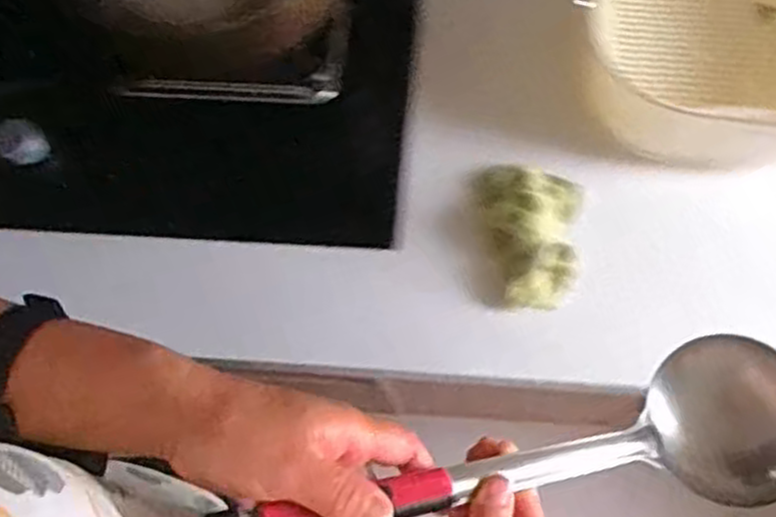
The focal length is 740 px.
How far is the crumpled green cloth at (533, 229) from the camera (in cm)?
64.3
